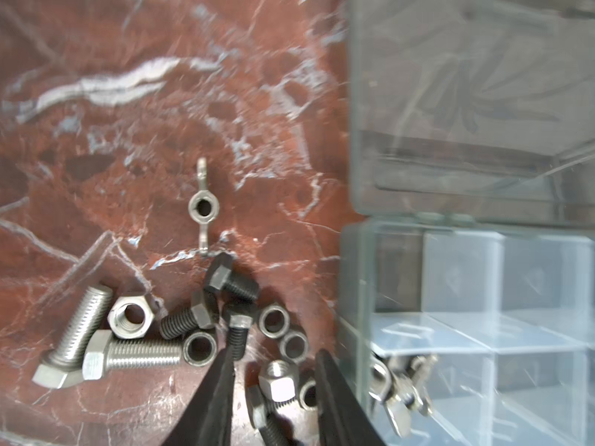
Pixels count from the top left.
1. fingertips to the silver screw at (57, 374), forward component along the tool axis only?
~2.4 centimeters
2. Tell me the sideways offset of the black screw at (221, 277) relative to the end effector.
Left by 3.2 centimeters
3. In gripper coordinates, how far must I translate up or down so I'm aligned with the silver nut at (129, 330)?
Down by 3.4 centimeters
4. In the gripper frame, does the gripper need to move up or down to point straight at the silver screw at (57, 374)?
Down
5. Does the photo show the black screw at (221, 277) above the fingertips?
Yep
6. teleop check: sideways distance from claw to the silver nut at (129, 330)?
Left by 8.8 centimeters
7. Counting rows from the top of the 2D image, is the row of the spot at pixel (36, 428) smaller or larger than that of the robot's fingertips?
Larger
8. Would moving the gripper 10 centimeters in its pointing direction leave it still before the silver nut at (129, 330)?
Nope
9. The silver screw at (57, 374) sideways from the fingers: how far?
Left by 11.5 centimeters
